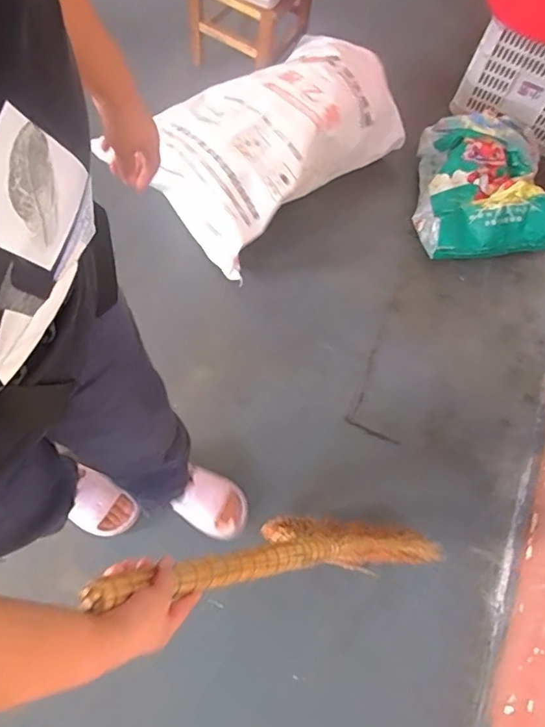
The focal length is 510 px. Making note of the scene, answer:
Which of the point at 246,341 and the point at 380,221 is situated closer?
the point at 246,341

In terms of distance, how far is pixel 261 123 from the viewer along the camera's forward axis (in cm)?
124.6

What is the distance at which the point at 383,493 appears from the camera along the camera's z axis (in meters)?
1.159

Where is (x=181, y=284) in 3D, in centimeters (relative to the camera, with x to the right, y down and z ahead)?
(-23.6, -20.6, 132.7)

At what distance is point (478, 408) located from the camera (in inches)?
51.67

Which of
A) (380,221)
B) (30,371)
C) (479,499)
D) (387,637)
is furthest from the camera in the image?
(380,221)

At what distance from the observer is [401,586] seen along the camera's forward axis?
1096mm

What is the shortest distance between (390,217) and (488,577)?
1.011m

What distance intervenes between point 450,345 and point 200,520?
805mm

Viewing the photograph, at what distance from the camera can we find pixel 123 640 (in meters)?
0.430

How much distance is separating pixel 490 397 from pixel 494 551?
1.265ft

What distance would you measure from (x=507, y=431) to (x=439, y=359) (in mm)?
244

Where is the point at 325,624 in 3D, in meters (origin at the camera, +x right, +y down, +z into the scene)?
(0.111, 0.546, 1.098)

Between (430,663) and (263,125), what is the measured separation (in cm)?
125.6

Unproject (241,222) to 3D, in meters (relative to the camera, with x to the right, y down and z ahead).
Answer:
(-0.077, -0.355, 1.268)

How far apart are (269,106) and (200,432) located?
829 millimetres

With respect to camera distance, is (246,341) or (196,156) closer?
(196,156)

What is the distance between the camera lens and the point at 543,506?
1128 mm

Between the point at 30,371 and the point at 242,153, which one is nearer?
the point at 30,371

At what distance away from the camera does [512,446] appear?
4.154ft

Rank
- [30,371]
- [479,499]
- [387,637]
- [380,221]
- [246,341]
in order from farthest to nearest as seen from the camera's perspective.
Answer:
[380,221], [246,341], [479,499], [387,637], [30,371]

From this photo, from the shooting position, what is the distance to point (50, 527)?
733 mm

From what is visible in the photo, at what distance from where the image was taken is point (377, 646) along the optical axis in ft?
3.497
